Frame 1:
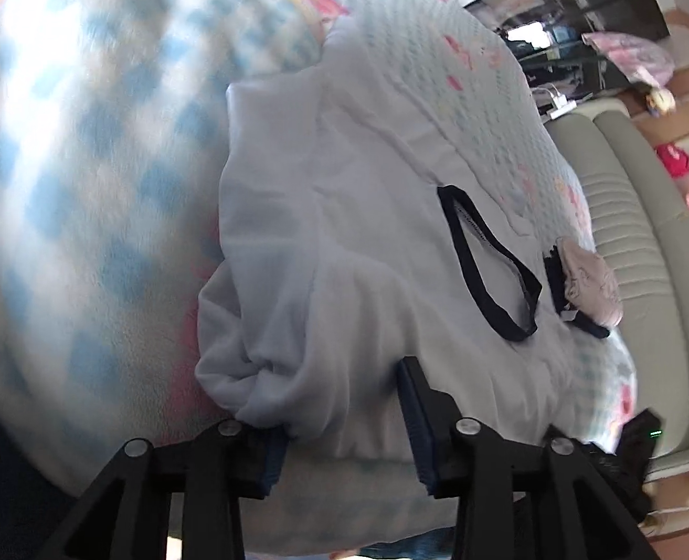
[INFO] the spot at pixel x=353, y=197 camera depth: 143mm.
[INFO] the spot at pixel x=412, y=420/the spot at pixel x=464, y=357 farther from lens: The spot at pixel x=464, y=357.
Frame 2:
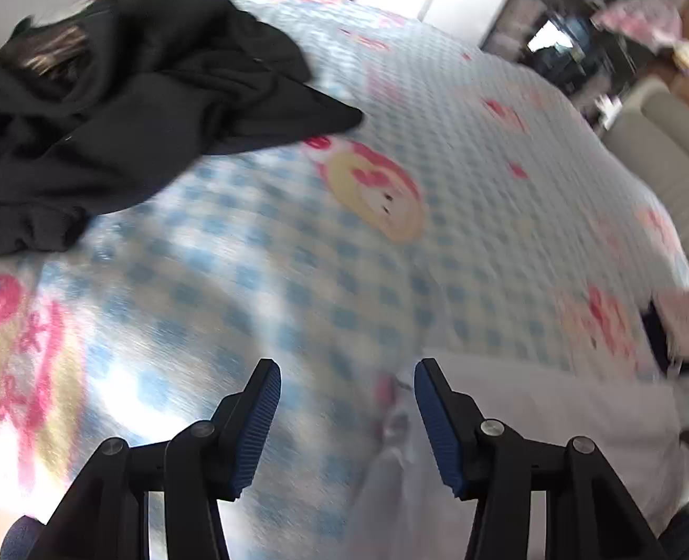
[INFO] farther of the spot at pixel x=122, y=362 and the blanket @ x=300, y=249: The blanket @ x=300, y=249.
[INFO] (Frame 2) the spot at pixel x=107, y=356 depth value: 116mm.
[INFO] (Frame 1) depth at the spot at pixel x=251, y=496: 65mm.
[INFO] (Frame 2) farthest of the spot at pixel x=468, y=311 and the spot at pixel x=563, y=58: The spot at pixel x=563, y=58.
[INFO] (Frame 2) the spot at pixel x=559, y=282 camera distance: 307mm.
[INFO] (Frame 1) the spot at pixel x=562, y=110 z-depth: 1135mm.
